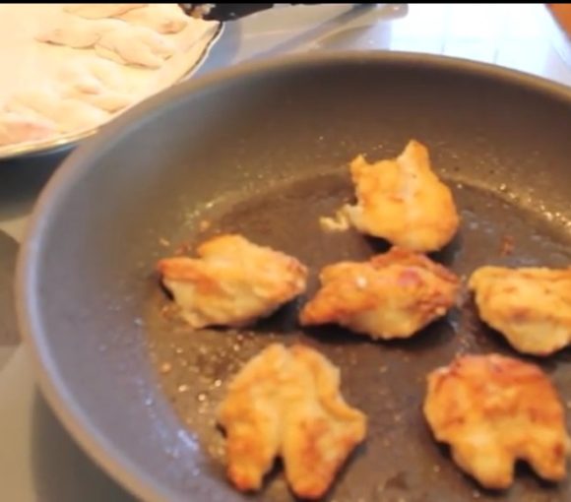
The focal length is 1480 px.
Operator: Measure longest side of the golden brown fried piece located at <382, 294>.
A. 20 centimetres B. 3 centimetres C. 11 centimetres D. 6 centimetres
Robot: D.
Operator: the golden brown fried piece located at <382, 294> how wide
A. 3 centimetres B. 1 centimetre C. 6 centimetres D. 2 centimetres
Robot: A.
